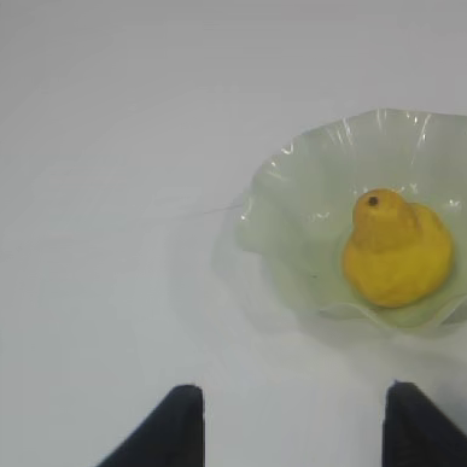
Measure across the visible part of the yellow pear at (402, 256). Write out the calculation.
True size: about 7.0 cm
Edge pixels: (351, 232), (446, 278)
Size in pixels = sqrt((446 - 351)^2 + (278 - 232)^2) = 106 px
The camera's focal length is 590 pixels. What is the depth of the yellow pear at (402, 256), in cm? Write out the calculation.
Distance from the camera = focal length * true size / size in pixels = 590 * 7.0 / 106 = 39.0 cm
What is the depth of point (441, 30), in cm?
66.2
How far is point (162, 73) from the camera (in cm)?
68.5
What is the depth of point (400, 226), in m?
0.367
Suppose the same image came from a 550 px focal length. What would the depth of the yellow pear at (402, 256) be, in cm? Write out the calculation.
Distance from the camera = focal length * true size / size in pixels = 550 * 7.0 / 106 = 36.3 cm
